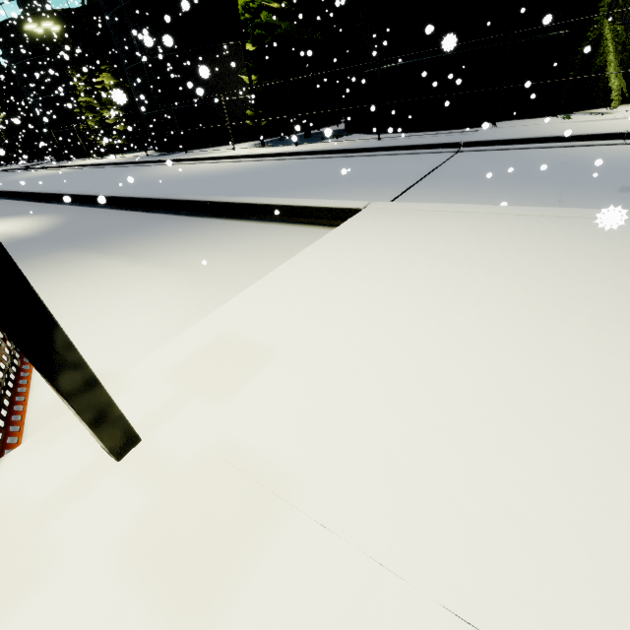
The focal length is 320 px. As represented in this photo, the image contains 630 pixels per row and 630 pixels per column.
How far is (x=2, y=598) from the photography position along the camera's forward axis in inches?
59.4

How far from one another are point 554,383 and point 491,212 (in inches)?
142

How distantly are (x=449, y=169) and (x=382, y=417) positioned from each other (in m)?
9.00

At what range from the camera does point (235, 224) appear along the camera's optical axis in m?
7.78

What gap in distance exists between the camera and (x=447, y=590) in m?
1.32

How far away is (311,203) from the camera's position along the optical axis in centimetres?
661

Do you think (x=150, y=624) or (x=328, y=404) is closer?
(x=150, y=624)

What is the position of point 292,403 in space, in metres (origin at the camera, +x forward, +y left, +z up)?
(2.25, 0.16, -0.63)

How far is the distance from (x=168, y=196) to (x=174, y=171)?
8644mm

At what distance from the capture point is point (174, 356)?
9.53 feet

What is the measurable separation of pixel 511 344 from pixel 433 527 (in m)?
1.57

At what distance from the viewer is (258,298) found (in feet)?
11.7

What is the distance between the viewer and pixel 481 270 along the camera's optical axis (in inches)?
137

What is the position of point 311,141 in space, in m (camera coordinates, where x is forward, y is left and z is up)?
(19.39, 0.21, 10.70)

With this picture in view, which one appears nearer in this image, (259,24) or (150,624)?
(150,624)

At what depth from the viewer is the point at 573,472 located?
1642 mm

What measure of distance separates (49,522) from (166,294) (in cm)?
310

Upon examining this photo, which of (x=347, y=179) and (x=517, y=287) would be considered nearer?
(x=517, y=287)

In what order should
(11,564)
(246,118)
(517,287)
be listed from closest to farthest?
(11,564) → (517,287) → (246,118)

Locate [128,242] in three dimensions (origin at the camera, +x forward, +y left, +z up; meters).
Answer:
(7.57, 4.49, 1.74)

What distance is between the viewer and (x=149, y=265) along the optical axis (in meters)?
5.77

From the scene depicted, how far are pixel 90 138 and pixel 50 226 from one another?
31258 mm

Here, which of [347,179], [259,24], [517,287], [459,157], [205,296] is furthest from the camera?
[259,24]
